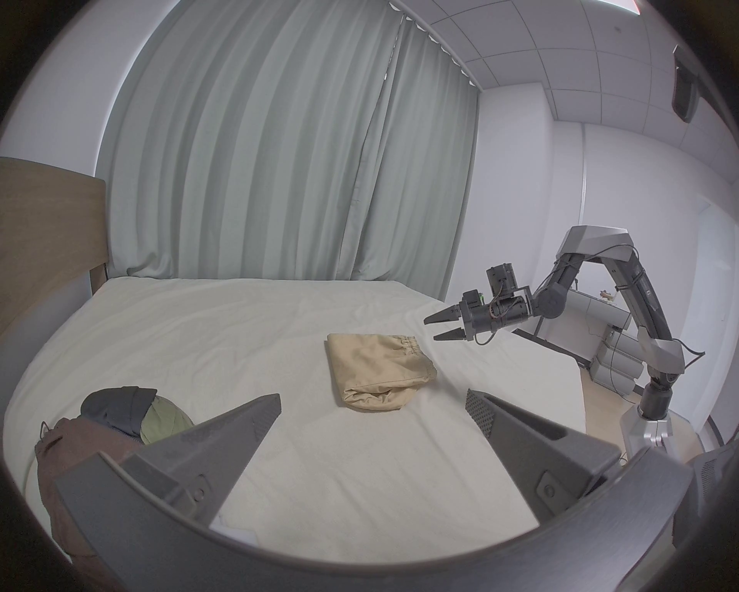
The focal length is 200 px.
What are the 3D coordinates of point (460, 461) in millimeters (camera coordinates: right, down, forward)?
(160, 289, 268)

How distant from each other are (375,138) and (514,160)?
5.079ft

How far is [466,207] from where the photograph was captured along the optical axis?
1949 mm

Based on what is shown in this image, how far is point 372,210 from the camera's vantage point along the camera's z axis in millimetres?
1387

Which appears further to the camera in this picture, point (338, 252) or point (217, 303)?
point (338, 252)

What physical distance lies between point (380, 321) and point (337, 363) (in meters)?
0.39

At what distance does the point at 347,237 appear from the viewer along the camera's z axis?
4.350 feet

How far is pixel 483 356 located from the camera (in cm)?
65.2

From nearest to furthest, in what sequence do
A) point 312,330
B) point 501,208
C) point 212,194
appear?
point 312,330 → point 212,194 → point 501,208

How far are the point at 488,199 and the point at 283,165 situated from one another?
1948 mm

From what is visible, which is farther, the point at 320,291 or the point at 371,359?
the point at 320,291

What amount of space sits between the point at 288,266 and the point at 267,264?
0.14 metres

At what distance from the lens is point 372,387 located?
0.38 m

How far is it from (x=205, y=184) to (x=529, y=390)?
5.211 ft

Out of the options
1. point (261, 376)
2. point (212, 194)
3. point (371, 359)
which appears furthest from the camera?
point (212, 194)

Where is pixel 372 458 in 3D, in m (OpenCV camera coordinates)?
(0.005, 0.258, 0.265)

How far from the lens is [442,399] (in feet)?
1.38

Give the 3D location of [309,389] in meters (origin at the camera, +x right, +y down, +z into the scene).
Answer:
(-0.125, 0.193, 0.385)

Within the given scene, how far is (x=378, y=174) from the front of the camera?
4.286ft

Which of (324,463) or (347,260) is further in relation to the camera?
(347,260)

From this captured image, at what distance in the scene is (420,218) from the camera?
1.64 meters

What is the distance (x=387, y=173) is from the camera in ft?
4.30

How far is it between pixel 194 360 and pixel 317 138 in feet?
4.03
